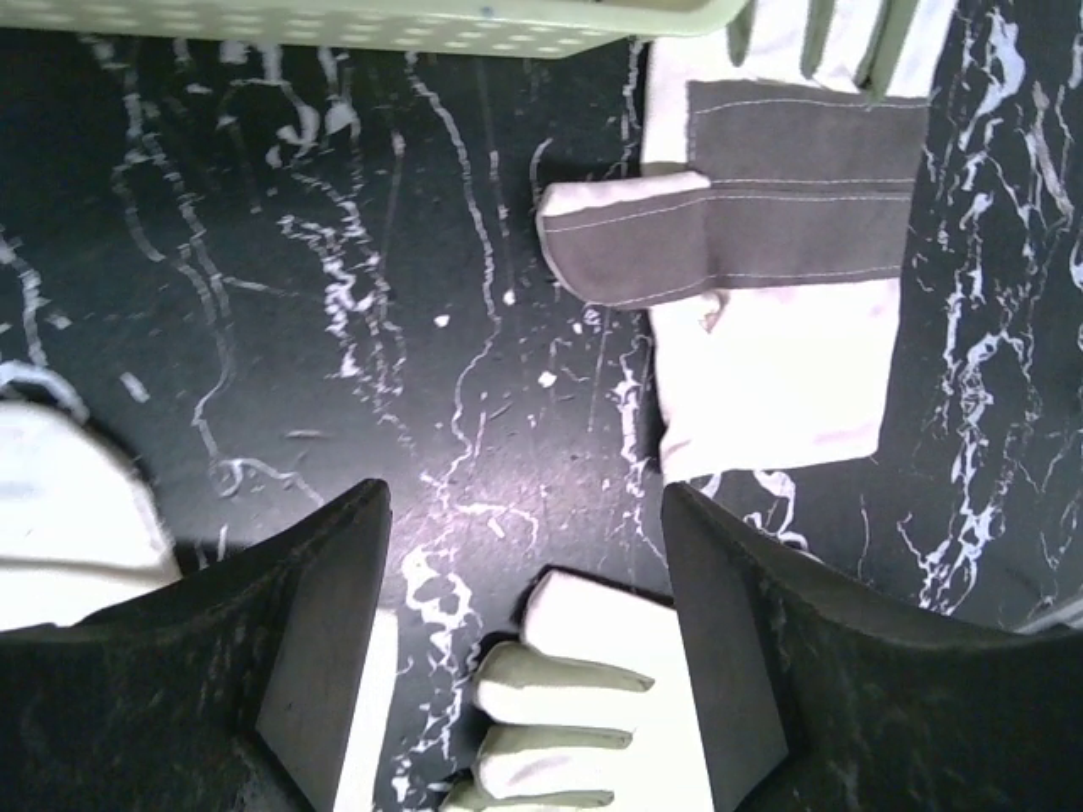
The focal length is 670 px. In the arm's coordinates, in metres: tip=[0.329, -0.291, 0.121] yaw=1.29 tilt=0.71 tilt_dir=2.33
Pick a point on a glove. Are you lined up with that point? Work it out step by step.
Glove: pixel (757, 237)
Spot straight below the gripper: (412, 388)
Error right in the image ≈ 0.136 m
Error up in the image ≈ 0.054 m
Image right, in the arm's axes = (cos(yaw), sin(yaw)) = (cos(1.29), sin(1.29)) = (0.277, 0.961)
Image up, in the arm's axes = (-sin(yaw), cos(yaw)) = (-0.961, 0.277)
Move = error right * image right + error up * image up = 0.136 * (0.277, 0.961) + 0.054 * (-0.961, 0.277) = (-0.014, 0.146) m
New position = tip + move = (0.329, -0.291) + (-0.014, 0.146) = (0.315, -0.145) m
Length of the move = sqrt((-0.014)^2 + 0.146^2) = 0.147 m
Lined up (within 0.02 m)? 0.147 >= 0.02, so no
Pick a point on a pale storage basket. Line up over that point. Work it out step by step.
Pale storage basket: pixel (359, 26)
Spot straight below the gripper: (412, 388)
Error right in the image ≈ -0.019 m
Error up in the image ≈ 0.109 m
Image right, in the arm's axes = (cos(yaw), sin(yaw)) = (cos(1.29), sin(1.29)) = (0.277, 0.961)
Image up, in the arm's axes = (-sin(yaw), cos(yaw)) = (-0.961, 0.277)
Move = error right * image right + error up * image up = -0.019 * (0.277, 0.961) + 0.109 * (-0.961, 0.277) = (-0.110, 0.012) m
New position = tip + move = (0.329, -0.291) + (-0.110, 0.012) = (0.219, -0.279) m
Length of the move = sqrt((-0.110)^2 + 0.012^2) = 0.111 m
Lined up before moving (within 0.02 m)? 0.111 >= 0.02, so no
